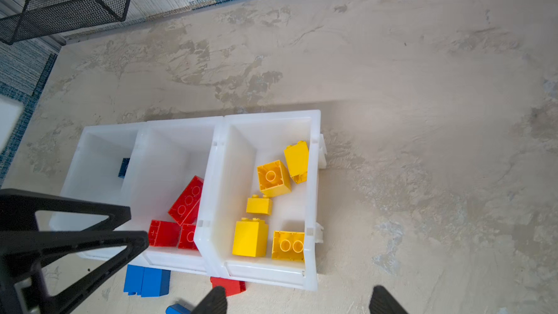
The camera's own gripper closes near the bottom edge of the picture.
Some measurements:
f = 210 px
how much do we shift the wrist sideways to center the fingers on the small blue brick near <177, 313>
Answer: Left by 15.8 cm.
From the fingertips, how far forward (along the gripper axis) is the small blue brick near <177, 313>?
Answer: About 11.6 cm.
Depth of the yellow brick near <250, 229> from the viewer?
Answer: About 26.2 cm.
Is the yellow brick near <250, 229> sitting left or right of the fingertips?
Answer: Left.
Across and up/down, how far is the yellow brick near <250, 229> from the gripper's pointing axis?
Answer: Left by 5.7 cm, down by 8.1 cm.
